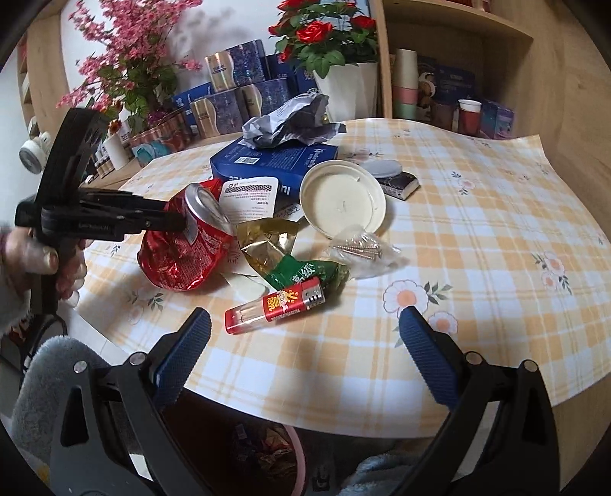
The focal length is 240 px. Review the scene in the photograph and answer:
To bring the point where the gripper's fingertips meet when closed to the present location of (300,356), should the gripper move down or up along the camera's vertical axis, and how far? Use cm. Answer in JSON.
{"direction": "down", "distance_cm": 4.5}

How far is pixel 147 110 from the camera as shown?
789mm

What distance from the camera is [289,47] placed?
0.410 metres

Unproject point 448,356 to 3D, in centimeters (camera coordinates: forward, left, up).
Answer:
(6.5, -5.1, -4.0)

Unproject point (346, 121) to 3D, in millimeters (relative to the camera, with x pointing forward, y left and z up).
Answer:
(521, -99, 304)

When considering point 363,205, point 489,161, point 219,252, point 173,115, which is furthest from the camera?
point 173,115

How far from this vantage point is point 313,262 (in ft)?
0.630

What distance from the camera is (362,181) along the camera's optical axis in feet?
0.802

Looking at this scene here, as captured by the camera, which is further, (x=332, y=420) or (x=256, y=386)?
(x=256, y=386)

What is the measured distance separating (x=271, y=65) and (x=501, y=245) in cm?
84.3

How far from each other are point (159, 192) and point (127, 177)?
2.098ft

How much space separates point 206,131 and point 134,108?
496mm

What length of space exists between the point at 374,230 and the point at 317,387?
0.501 feet

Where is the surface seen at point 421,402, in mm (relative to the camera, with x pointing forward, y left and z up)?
(116, -76, -105)

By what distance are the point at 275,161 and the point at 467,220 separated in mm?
244

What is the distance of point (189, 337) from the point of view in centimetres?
8.4

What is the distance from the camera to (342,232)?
0.210 meters

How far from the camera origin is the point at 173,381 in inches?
2.58

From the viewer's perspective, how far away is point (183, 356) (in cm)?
7.7

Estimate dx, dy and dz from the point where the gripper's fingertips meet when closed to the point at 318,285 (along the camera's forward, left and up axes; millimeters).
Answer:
(43, -8, 6)

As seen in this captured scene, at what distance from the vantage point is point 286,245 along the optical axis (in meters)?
0.190

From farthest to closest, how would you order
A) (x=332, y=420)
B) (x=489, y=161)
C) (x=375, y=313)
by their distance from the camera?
(x=489, y=161) > (x=375, y=313) > (x=332, y=420)

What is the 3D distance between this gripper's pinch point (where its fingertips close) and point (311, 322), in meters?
0.053

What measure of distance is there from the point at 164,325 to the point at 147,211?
4.26 inches

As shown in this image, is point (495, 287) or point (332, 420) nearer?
point (332, 420)

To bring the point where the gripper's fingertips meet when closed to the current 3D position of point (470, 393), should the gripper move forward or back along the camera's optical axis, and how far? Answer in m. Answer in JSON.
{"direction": "back", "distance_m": 0.083}

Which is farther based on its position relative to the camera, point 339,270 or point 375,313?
point 339,270
